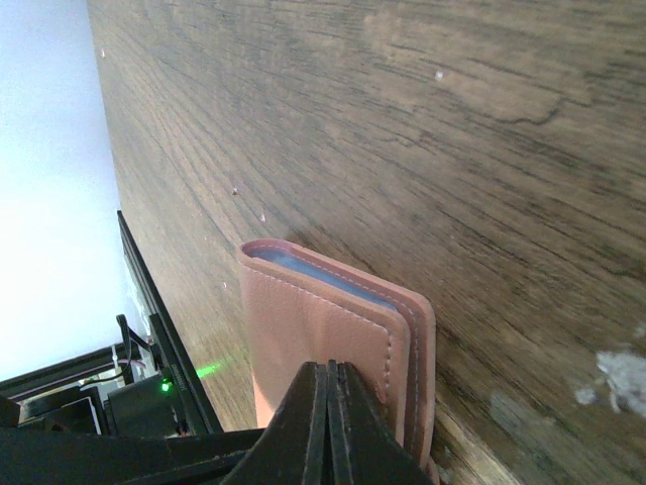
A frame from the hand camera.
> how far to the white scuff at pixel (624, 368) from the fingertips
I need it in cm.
6.0
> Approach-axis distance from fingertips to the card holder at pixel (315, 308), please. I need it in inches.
0.4
